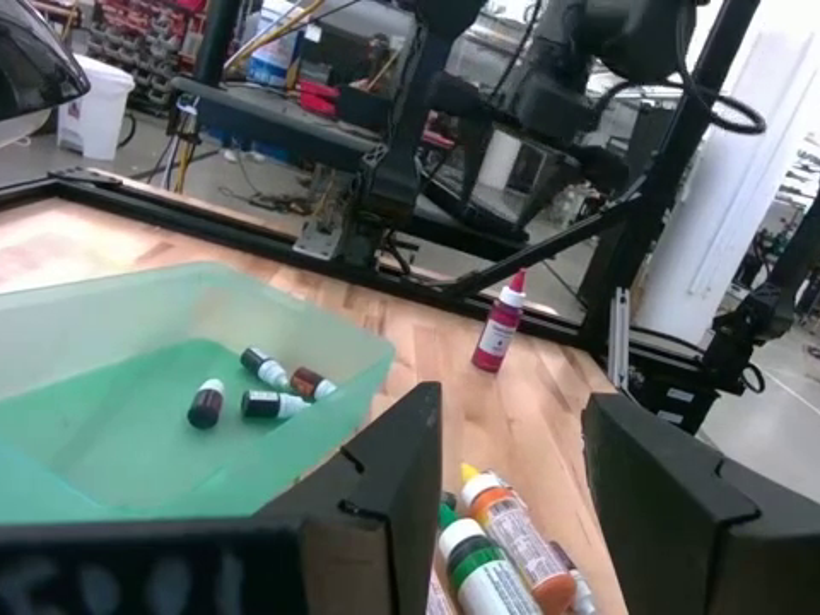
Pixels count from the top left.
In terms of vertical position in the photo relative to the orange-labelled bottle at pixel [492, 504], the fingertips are further up.
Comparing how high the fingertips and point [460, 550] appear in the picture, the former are higher.
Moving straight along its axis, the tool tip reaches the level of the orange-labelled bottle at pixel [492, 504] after 17.4 centimeters.
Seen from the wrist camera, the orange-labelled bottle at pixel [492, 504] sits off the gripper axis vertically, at 16.5 centimeters down.
